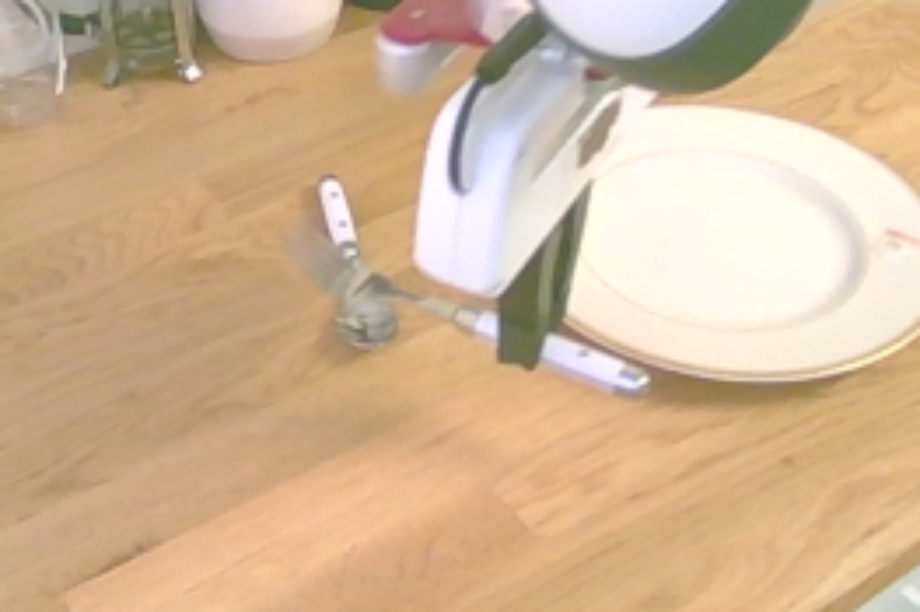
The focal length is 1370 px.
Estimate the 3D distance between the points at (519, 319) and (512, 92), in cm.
15.1
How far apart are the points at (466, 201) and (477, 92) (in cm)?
4.2
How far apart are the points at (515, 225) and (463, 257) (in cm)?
2.5
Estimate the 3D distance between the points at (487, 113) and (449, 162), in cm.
2.5
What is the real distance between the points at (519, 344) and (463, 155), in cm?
17.6
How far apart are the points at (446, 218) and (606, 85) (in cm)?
9.0
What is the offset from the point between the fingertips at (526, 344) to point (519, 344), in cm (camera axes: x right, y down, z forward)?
-0.5, -0.1, -1.3
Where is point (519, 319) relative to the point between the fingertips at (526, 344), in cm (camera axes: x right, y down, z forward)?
-0.6, -1.4, -2.5
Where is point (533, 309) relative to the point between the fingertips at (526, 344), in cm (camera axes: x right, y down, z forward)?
0.0, -1.9, -3.5
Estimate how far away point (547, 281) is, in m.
0.609
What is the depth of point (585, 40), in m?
0.391
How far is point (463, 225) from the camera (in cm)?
50.5
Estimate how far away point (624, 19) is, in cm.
37.7
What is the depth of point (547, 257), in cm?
59.7
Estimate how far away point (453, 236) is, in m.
0.509
